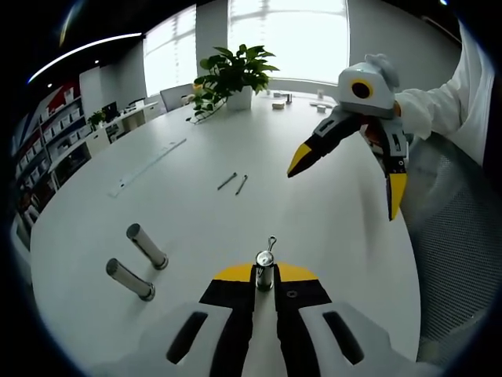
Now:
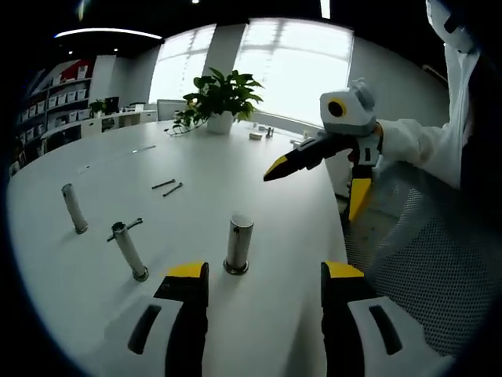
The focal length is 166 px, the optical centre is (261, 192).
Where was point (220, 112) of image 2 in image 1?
[239, 89]
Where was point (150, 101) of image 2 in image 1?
[149, 94]
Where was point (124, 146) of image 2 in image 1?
[151, 148]
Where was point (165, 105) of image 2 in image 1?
[169, 94]
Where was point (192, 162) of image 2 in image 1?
[239, 149]
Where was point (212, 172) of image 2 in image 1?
[266, 155]
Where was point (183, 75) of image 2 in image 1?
[177, 61]
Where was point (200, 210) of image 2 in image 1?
[281, 200]
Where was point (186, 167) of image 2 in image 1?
[237, 156]
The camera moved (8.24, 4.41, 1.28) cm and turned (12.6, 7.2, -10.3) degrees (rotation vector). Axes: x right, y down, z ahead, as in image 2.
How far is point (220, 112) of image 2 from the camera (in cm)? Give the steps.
In image 1: (239, 89)
Lens distortion: too large to triangulate
Depth ≈ 69.5 cm
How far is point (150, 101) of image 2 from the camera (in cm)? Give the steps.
In image 1: (149, 94)
Lens distortion: too large to triangulate
Depth ≈ 290.8 cm
